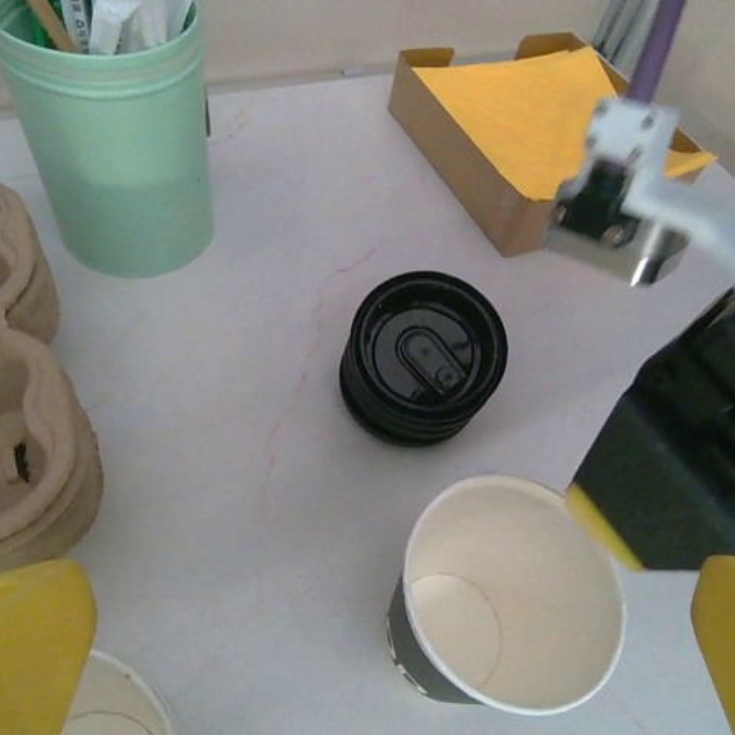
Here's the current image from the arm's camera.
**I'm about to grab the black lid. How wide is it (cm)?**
8.8cm

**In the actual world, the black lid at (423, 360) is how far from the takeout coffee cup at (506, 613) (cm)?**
14.3cm

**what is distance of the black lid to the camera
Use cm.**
35.5cm

